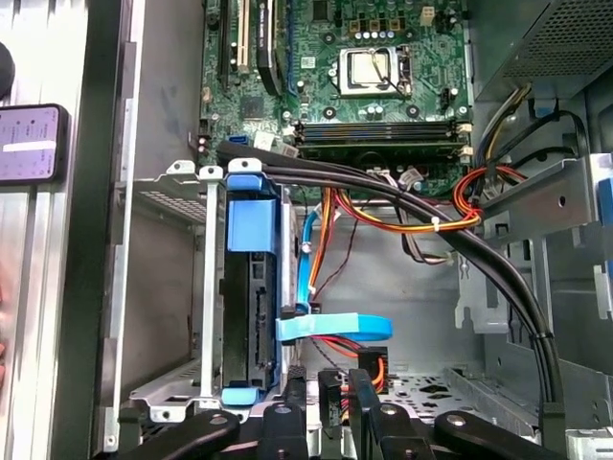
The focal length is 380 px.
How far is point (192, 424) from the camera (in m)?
0.103
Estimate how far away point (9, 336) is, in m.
0.354
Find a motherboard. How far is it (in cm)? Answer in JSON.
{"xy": [356, 83], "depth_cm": 34.0}
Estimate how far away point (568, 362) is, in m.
0.198
